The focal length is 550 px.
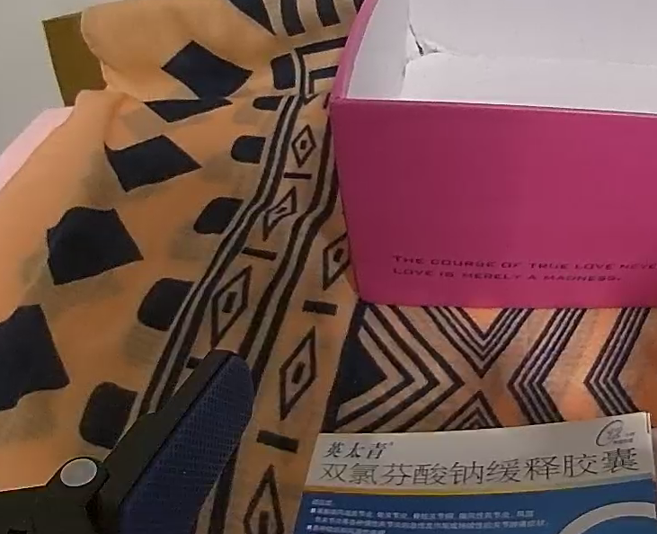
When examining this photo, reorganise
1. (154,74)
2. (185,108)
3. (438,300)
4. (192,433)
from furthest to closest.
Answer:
(154,74)
(185,108)
(438,300)
(192,433)

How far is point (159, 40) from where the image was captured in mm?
449

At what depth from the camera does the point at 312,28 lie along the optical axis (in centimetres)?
40.8

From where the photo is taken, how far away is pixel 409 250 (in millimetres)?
219

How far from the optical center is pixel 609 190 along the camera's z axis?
0.573ft

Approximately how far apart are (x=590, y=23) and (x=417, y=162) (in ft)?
0.855

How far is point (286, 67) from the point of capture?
44.1 centimetres

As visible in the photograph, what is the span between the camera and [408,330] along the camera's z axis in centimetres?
23.8

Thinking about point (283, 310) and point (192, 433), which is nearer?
point (192, 433)

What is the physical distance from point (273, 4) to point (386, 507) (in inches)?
14.86

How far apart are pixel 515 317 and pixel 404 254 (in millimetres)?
59

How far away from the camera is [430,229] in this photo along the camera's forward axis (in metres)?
0.208

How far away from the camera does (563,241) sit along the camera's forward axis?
198 mm

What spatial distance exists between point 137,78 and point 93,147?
0.133 meters

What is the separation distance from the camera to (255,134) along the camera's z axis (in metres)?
0.369

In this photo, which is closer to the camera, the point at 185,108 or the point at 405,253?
the point at 405,253

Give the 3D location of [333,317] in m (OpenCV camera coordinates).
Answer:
(0.002, 0.022, 0.247)

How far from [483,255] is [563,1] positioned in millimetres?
242

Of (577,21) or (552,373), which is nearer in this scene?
(552,373)

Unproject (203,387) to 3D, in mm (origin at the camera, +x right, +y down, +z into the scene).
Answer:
(-24, 22, 100)

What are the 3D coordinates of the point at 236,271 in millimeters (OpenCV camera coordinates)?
(-46, 3, 275)

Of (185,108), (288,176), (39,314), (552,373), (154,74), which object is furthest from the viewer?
(154,74)

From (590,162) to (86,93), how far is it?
419mm
